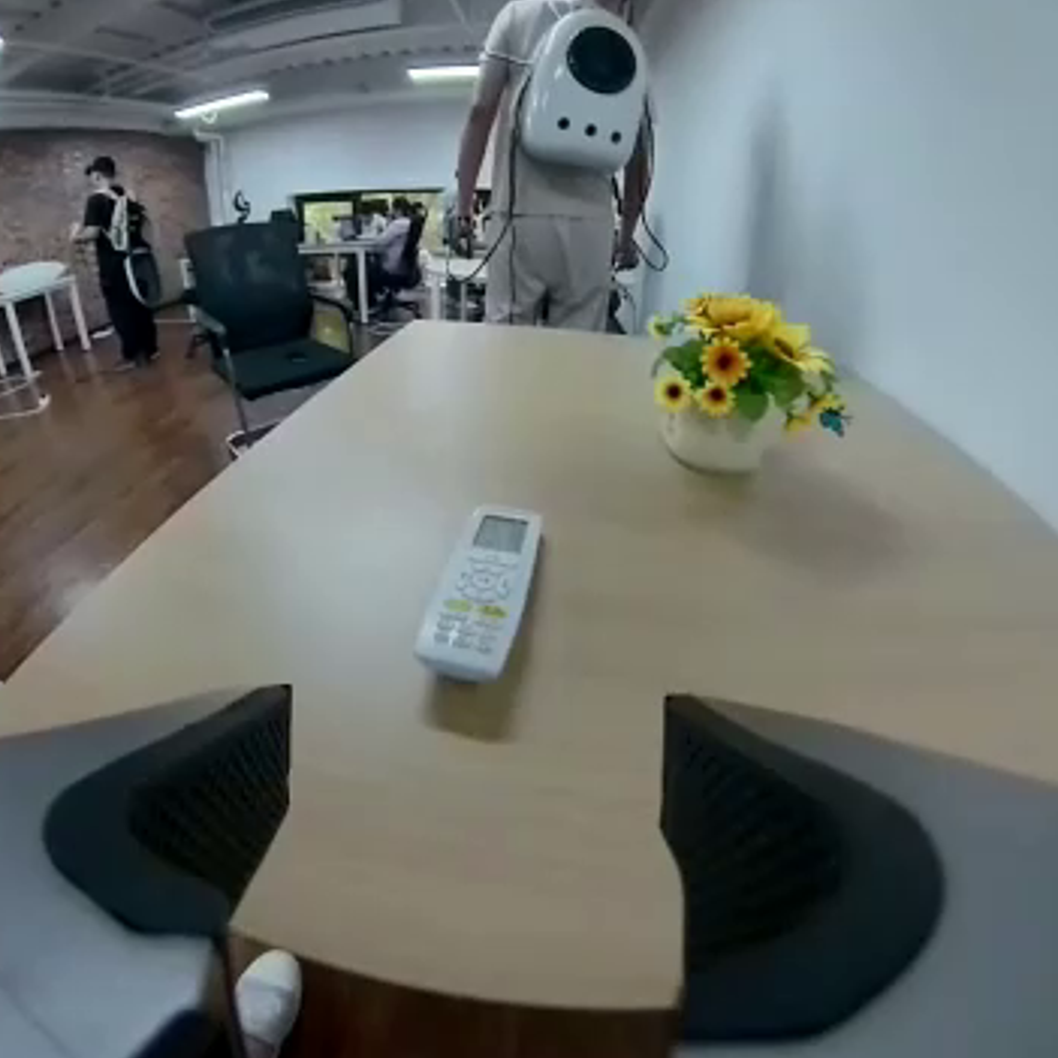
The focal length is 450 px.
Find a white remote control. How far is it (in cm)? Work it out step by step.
Location: (477, 589)
Edges: (441, 577), (526, 609)
Size in the image = sqrt((526 - 441)**2 + (609 - 577)**2) = 91 px
Real size ~ 5.3 cm
Depth = focal length * real size / size in the image = 450 * 5.3 / 91 = 26.2 cm
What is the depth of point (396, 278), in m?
3.85
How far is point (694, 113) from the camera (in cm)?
172.2
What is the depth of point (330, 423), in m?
0.50
